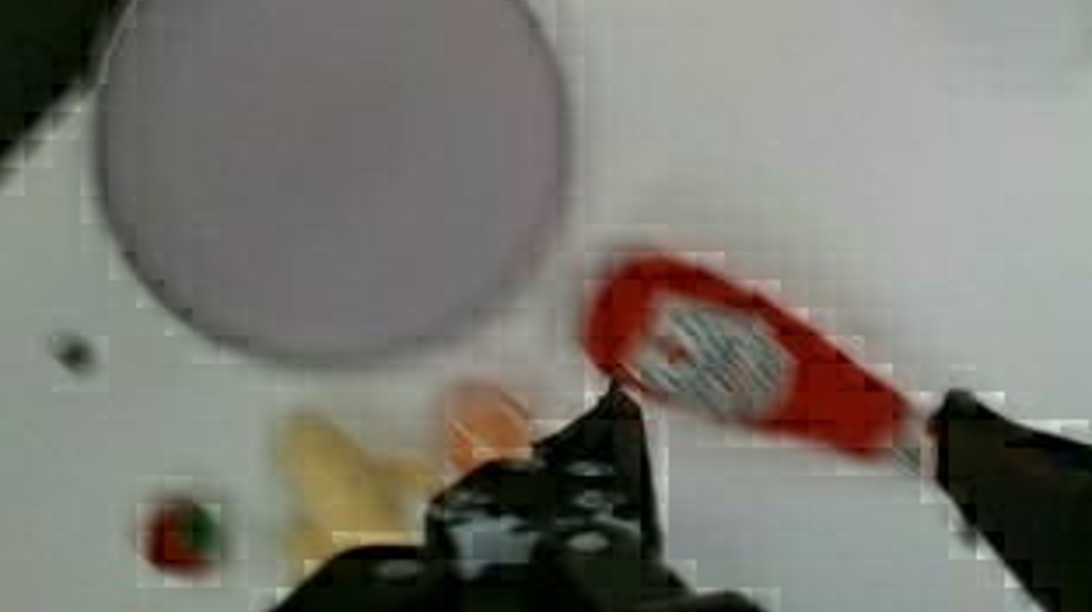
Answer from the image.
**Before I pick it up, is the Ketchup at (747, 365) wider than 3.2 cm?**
Yes.

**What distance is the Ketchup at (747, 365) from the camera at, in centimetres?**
Somewhere near 53.4 cm.

